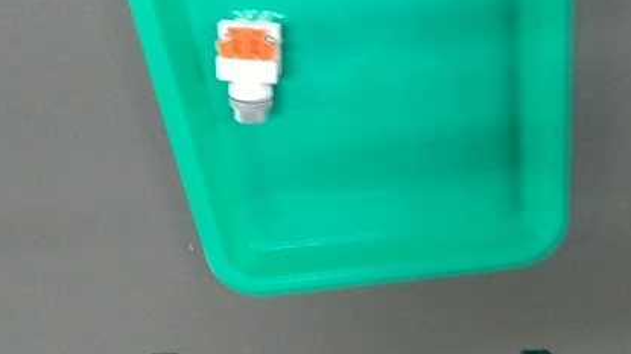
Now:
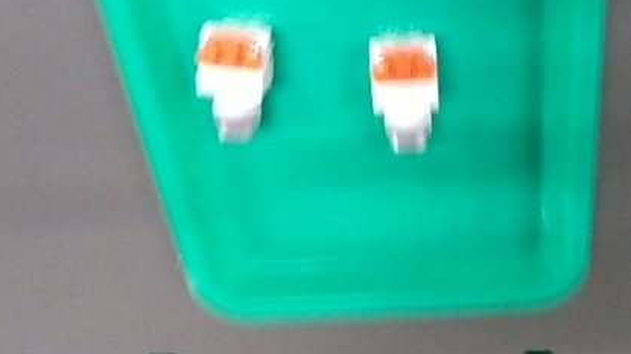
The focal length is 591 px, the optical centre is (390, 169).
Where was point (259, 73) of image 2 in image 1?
[271, 62]
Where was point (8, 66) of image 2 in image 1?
[32, 64]
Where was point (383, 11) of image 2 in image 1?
[379, 8]
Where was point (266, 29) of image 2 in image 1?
[277, 24]
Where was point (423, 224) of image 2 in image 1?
[416, 202]
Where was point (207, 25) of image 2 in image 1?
[223, 21]
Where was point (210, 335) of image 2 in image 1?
[217, 318]
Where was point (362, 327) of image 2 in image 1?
[361, 304]
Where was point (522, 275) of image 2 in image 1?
[507, 245]
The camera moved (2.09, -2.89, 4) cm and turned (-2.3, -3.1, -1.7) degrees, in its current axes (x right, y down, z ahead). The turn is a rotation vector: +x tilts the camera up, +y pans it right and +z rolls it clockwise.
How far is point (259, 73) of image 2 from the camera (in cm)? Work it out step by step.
Match in image 1: (271, 62)
Lens distortion: small
With the camera's turn undone = (271, 62) rotated by (2.3, 3.1, 1.7) degrees = (307, 35)
Shift in x = 307 - 259 = 48 px
Pixels from centre = 307 - 390 = -83 px
Depth = (focal length * move right - pixels from centre * move ahead) / shift = (591 * 2.09 - (-83) * 4) / 48 = (1235.19 - (-332)) / 48 = 1567.19 / 48 = 32.6 cm
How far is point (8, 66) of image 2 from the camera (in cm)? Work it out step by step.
Match in image 1: (32, 64)
Lens distortion: small
With the camera's turn undone = (32, 64) rotated by (2.3, 3.1, 1.7) degrees = (75, 33)
Shift in x = 75 - 8 = 67 px
Pixels from centre = 75 - 390 = -315 px
Depth = (focal length * move right - pixels from centre * move ahead) / shift = (591 * 2.09 - (-315) * 4) / 67 = (1235.19 - (-1260)) / 67 = 2495.19 / 67 = 37.2 cm
